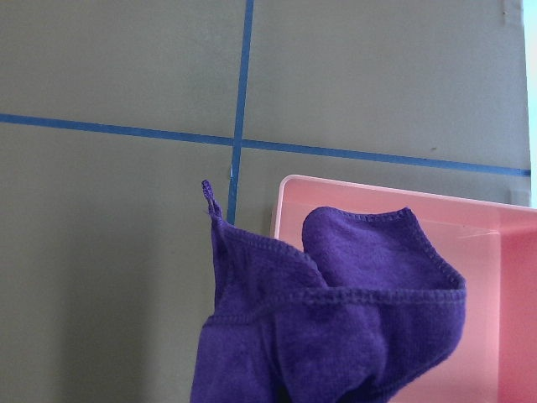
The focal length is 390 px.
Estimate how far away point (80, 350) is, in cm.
41.7
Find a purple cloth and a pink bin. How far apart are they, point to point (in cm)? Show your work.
Purple cloth: pixel (344, 319), depth: about 16.0 cm
Pink bin: pixel (485, 238), depth: about 50.3 cm
Gap across the image: about 24.9 cm
Depth gap = 50.3 - 16.0 = 34.3 cm
Distance = sqrt(gap across the image^2 + depth gap^2) = sqrt(24.9^2 + 34.3^2) = 42.4 cm
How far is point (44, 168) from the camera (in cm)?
44.3
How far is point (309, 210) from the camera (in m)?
0.48
